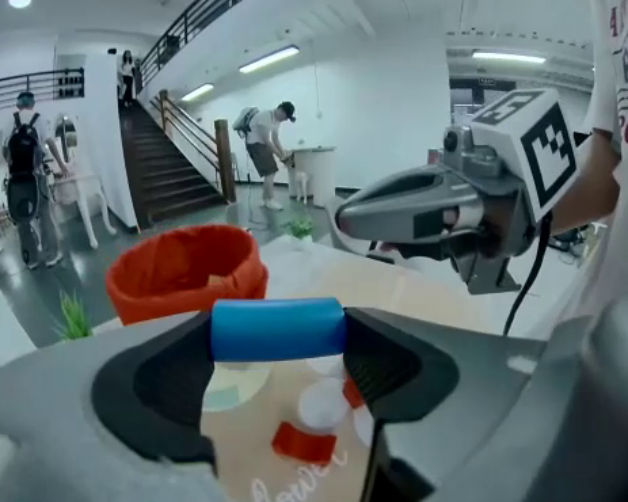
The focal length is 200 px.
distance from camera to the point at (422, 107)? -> About 2.26 metres.
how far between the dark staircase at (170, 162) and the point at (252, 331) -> About 3.89 metres.
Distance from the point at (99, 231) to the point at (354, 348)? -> About 3.22 metres.
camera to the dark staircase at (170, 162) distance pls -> About 2.73 metres.
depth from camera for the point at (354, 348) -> About 0.09 metres.
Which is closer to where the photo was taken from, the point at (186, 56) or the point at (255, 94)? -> The point at (186, 56).
